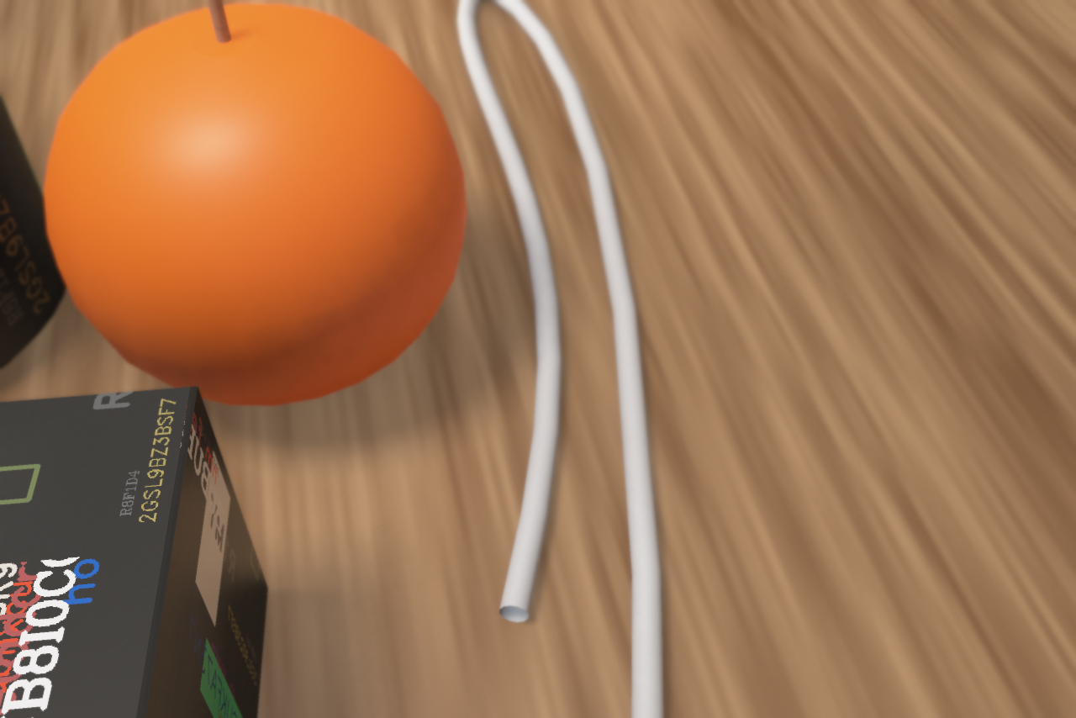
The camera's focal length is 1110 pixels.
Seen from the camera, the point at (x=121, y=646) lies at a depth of 5 inches.
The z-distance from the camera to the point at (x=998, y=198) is 11 inches.
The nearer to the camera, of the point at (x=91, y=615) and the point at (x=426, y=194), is the point at (x=91, y=615).
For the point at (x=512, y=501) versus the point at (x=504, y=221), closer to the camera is the point at (x=512, y=501).
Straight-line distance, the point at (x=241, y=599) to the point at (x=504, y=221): 5 inches.
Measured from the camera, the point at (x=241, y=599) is 7 inches away.
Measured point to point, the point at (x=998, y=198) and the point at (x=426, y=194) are 6 inches apart.
